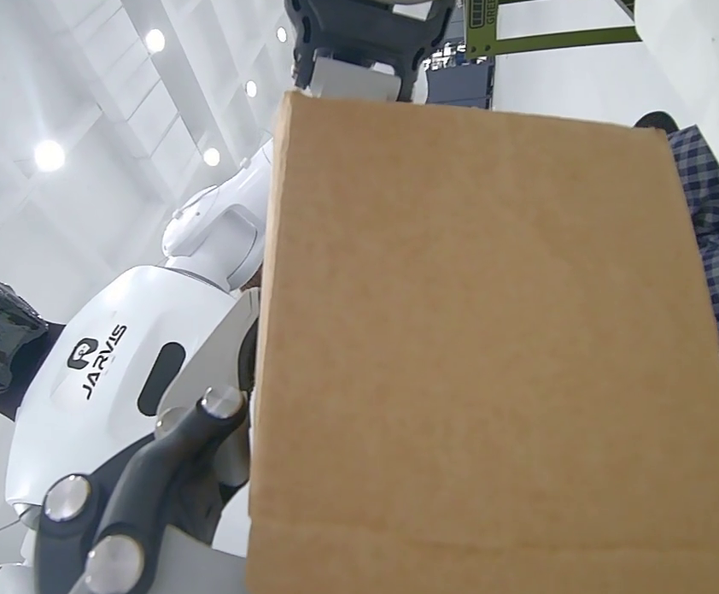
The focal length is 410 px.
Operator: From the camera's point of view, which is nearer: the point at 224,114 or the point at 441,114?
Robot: The point at 441,114, it seems.
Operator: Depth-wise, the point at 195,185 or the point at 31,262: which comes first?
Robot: The point at 31,262 is closest.
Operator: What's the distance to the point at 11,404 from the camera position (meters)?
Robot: Roughly 0.42 m.
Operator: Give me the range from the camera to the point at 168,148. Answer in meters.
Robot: Close to 4.49 m.
